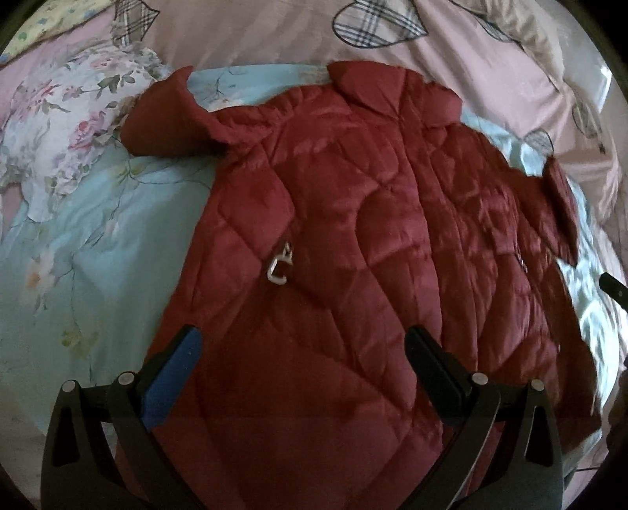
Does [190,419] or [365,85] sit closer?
[190,419]

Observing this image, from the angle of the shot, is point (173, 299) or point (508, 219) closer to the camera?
point (173, 299)

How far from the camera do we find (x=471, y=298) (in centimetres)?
20.7

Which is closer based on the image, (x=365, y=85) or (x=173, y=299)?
(x=173, y=299)

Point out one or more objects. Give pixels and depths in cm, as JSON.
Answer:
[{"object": "pale blue flowered bed sheet", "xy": [98, 274], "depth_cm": 24.1}, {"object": "dark red quilted padded jacket", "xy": [353, 274], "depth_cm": 22.1}, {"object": "collar", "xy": [392, 90], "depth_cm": 35.0}]

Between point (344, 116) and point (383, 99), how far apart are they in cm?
10.3

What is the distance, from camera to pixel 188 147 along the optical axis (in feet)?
0.878

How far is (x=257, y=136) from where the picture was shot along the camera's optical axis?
0.901ft

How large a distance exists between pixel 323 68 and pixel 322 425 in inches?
23.25

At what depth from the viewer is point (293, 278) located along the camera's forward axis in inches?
8.41

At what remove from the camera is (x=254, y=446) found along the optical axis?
0.400 ft

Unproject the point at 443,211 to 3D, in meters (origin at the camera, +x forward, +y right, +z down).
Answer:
(0.273, 0.184, -0.059)

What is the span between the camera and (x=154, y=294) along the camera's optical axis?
235 mm

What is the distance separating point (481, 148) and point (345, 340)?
1.513 feet

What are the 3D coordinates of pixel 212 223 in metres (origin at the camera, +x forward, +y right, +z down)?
(0.188, -0.074, -0.028)

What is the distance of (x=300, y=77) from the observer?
43.1 centimetres

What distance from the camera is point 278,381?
0.520ft

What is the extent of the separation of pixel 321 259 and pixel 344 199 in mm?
84
